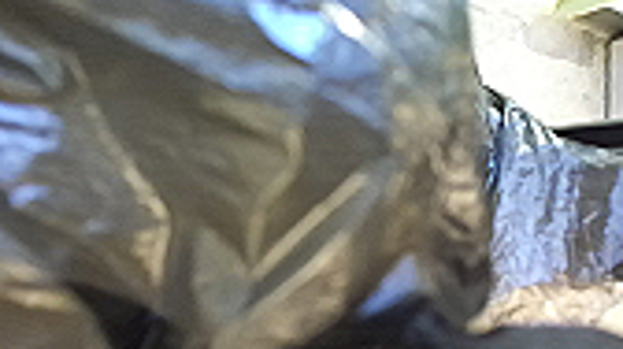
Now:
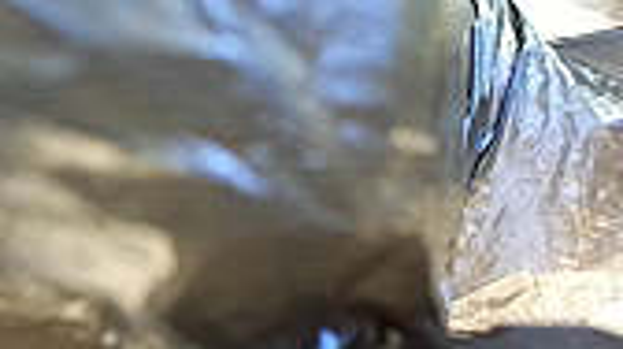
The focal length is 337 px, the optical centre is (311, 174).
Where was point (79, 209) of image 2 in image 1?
out of view
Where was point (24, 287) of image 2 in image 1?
out of view
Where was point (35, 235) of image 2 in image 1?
out of view
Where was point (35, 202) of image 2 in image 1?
out of view
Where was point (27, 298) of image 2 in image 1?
out of view
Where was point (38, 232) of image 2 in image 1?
out of view
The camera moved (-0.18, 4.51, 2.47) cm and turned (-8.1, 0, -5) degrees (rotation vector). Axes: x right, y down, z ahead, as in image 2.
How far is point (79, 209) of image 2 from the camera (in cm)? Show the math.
In image 1: out of view, so can't triangulate
Depth by eye ~ 9.8 cm
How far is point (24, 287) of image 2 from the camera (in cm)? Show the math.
In image 1: out of view, so can't triangulate
Depth by eye ~ 10.0 cm
